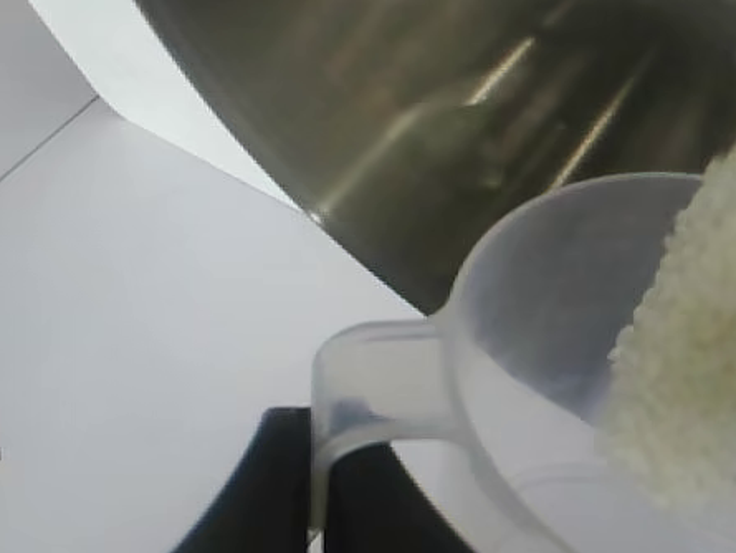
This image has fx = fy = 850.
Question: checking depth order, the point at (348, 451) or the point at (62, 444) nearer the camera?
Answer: That's the point at (348, 451).

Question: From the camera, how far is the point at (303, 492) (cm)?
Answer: About 9.8 centimeters.

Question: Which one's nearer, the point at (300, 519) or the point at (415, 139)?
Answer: The point at (300, 519) is closer to the camera.

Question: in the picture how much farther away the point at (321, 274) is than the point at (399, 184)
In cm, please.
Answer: Around 32.6 centimeters, I think.

